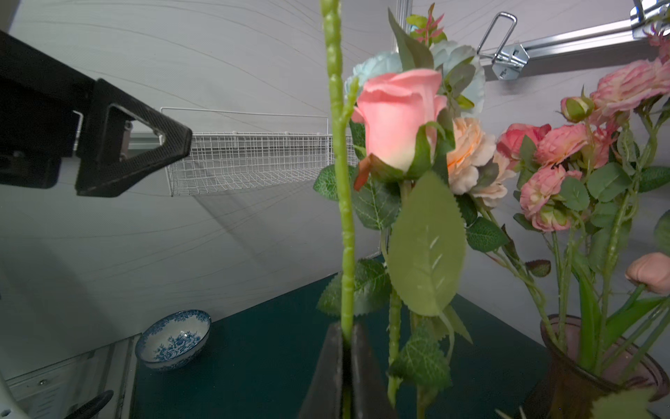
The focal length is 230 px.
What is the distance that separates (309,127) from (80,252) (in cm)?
51.2

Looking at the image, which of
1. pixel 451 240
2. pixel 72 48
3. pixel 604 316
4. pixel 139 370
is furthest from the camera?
pixel 139 370

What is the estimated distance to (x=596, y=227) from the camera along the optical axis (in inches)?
11.21

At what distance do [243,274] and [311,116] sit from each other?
0.43 metres

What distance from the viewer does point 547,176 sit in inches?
11.18

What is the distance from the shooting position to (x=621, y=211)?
268 mm

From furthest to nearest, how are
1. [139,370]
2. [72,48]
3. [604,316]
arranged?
[139,370], [72,48], [604,316]

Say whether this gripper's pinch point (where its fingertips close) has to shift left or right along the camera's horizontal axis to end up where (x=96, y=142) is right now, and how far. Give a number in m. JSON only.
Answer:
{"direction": "left", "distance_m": 0.148}

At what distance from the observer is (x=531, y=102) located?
0.49m

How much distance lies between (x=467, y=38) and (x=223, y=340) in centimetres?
86.0

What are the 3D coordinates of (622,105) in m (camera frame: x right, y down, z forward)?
(0.298, -0.098, 0.253)

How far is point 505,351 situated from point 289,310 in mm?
495

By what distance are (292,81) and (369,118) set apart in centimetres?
52.2

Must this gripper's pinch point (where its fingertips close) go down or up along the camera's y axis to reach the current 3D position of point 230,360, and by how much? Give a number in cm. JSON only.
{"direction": "down", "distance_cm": 24.1}

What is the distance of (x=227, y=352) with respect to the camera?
1.570 ft

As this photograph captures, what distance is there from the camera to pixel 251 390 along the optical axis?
413mm

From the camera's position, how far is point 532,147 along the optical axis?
340 millimetres

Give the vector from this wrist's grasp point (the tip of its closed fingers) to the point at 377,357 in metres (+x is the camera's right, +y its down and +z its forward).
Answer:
(0.065, 0.246, 0.388)

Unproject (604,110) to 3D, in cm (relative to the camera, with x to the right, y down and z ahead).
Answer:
(29.5, -9.9, 26.8)

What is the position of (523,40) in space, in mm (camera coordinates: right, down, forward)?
(363, -312, 482)

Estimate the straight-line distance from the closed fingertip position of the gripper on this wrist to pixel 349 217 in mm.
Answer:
47

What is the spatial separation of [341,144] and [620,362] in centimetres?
39.9

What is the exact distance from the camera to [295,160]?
61.2 centimetres

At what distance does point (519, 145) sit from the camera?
36.0 cm

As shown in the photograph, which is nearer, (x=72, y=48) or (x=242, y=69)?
(x=72, y=48)

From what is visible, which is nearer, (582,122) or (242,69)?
(582,122)

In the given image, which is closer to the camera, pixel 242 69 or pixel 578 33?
pixel 578 33
